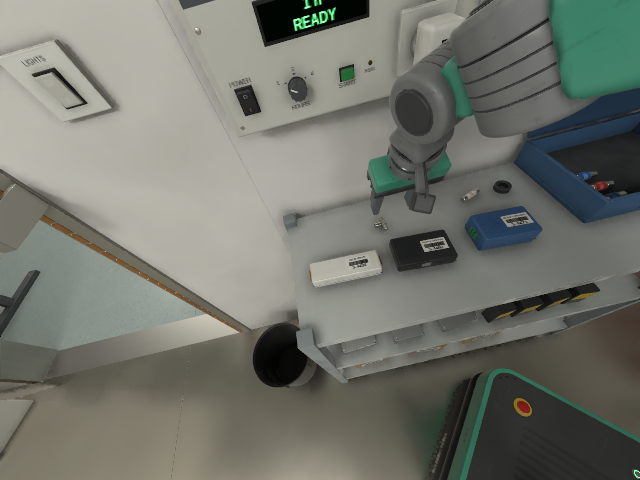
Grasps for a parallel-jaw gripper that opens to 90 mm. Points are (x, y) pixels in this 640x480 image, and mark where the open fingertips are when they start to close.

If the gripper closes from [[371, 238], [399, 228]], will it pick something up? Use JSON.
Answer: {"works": false, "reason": "slips"}

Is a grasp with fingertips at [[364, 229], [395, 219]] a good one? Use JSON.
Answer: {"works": true}

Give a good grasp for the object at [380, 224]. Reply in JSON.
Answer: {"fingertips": [[369, 228], [390, 220]]}

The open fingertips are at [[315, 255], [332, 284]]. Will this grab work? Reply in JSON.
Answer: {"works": false, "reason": "off_balance"}

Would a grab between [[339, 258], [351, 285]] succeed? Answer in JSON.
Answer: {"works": true}

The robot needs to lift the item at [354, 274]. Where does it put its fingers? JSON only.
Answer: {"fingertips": [[332, 257], [340, 291]]}

